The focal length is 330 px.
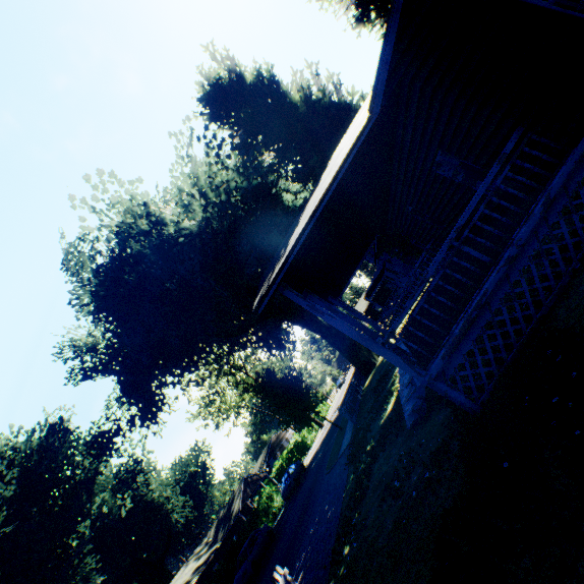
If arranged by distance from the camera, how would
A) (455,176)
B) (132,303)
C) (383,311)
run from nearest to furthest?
(455,176), (132,303), (383,311)

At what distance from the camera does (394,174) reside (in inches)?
440

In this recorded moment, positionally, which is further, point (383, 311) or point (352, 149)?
point (383, 311)

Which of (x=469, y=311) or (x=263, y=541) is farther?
(x=263, y=541)

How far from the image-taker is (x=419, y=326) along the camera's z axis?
11.3 m

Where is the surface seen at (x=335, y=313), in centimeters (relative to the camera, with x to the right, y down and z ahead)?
(120, 60, 919)

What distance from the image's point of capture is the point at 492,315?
6052 millimetres

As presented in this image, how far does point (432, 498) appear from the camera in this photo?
577 cm

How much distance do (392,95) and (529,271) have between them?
514 centimetres

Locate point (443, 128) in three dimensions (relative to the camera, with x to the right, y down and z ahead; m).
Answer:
(3.40, -3.69, 7.35)

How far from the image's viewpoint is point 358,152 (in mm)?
6373

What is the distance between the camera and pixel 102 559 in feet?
135

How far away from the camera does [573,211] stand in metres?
5.82

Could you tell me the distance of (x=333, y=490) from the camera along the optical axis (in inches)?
553

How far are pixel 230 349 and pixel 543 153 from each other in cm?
3093

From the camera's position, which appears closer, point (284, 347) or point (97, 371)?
point (97, 371)

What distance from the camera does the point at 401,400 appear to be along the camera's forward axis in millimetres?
11440

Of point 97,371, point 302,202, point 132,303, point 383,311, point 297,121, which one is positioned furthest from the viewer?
point 383,311

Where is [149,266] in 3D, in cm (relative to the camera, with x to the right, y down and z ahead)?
(-1128, -207, 2536)

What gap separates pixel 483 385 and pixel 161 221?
87.3ft

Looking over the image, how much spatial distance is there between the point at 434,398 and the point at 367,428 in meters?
7.46

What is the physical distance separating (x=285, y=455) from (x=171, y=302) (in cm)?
3827

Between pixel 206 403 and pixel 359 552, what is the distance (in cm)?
4933
